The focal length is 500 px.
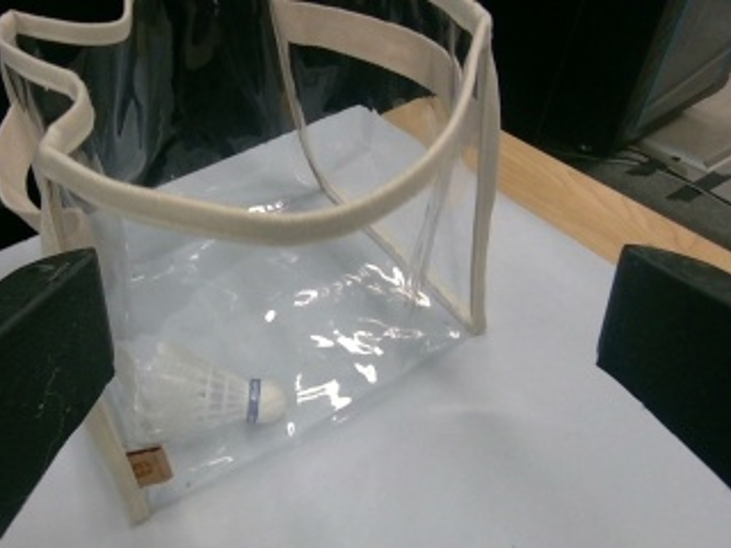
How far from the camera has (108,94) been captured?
0.31 meters

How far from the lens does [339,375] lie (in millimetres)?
329

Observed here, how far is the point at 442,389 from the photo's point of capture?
12.61 inches

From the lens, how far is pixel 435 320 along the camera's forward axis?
14.02 inches

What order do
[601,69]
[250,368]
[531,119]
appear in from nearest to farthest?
[250,368]
[601,69]
[531,119]

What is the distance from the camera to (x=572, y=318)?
0.35 m

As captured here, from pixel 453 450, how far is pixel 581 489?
6.8cm

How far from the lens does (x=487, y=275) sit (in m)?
0.38

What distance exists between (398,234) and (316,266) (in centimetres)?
7.2

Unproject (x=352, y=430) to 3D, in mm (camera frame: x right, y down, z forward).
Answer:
(-8, 95, 302)

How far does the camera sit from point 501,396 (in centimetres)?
31.6

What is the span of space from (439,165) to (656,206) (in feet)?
5.10

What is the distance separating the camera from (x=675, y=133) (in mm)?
1723

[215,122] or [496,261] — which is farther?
[215,122]

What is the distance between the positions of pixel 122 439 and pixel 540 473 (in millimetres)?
224

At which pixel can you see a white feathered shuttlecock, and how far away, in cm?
(199,396), 29.4 cm

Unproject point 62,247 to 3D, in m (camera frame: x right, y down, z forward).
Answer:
(-0.108, -0.009, 0.167)

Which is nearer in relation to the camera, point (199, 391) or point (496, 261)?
point (199, 391)
